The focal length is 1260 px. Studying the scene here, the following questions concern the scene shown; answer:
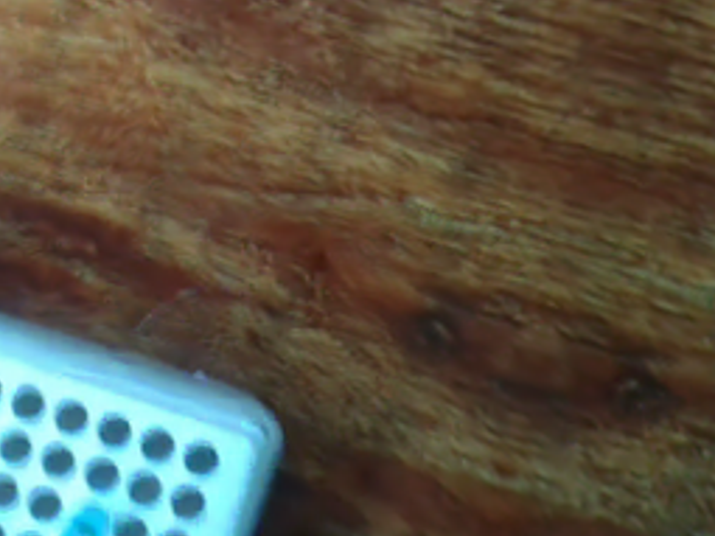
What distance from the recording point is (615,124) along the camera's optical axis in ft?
1.186

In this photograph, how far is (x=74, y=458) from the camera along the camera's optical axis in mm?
290

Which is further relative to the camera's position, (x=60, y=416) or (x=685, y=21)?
(x=685, y=21)

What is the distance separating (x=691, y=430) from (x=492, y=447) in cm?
5.4

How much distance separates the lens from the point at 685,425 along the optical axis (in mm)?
366

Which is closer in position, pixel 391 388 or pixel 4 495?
pixel 4 495

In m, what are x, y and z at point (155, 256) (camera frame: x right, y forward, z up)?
(-0.055, 0.347, 0.003)

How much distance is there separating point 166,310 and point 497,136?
10.3 centimetres

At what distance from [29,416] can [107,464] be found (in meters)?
0.022

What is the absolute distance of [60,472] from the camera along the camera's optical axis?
0.290 m

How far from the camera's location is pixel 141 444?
0.960 feet

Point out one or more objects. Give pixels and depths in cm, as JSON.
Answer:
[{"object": "white rack", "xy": [93, 470], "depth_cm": 29.2}]

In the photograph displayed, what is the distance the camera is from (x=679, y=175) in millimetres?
364

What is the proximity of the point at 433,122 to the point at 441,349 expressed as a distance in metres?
0.063

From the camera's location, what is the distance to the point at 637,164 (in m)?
0.363

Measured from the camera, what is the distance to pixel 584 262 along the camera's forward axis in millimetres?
362

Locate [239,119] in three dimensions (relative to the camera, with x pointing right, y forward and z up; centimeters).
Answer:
(-3.2, 34.9, 4.1)
